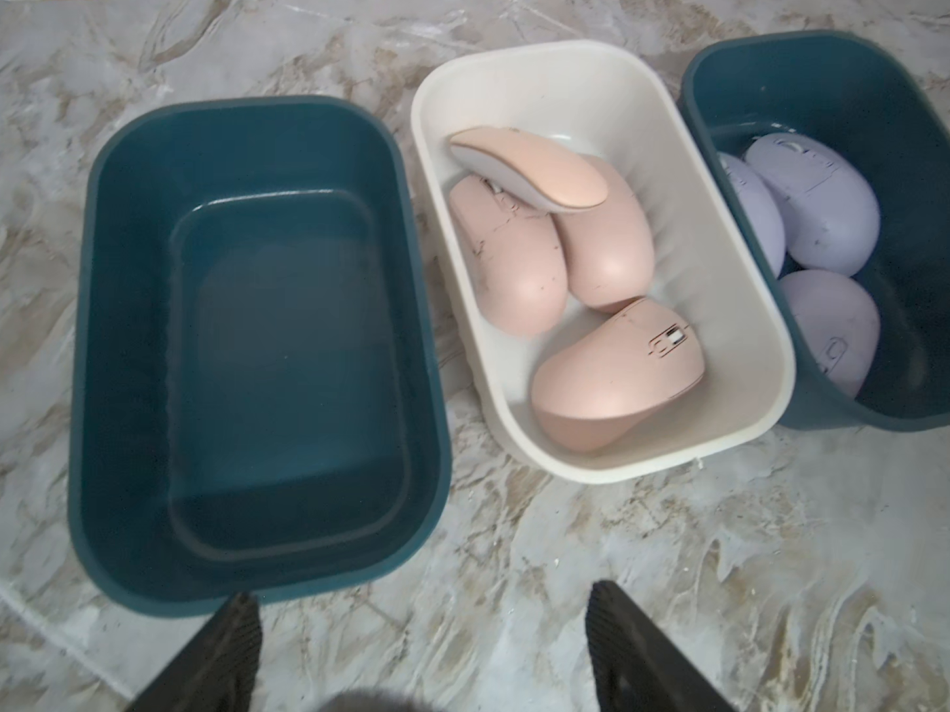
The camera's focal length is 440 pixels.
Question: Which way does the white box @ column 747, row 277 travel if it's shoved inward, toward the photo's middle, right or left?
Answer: Left

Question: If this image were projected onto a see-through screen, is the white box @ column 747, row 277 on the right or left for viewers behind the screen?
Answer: Left

